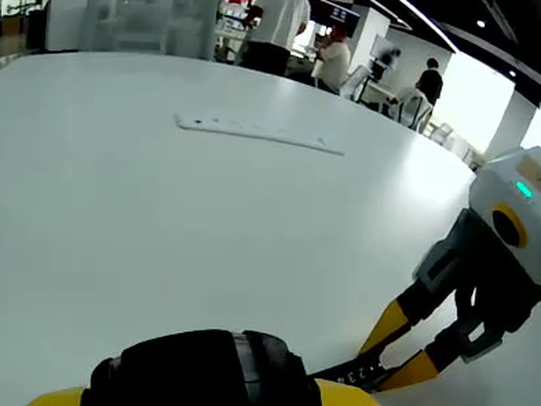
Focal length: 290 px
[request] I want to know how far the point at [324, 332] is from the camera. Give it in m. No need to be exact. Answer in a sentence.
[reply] The point at [324, 332] is at a depth of 0.19 m.
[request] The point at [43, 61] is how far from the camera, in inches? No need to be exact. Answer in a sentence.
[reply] The distance between the lens and the point at [43, 61] is 20 in.
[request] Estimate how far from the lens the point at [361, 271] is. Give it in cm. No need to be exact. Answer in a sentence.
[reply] From the lens, the point at [361, 271] is about 27 cm away.
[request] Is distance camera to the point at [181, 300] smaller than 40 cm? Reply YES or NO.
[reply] YES
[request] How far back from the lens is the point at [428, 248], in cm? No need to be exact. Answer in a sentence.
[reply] From where the picture was taken, the point at [428, 248] is about 37 cm away.
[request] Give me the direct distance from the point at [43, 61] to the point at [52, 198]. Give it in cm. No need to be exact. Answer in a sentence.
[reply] distance from the point at [43, 61] to the point at [52, 198] is roughly 60 cm
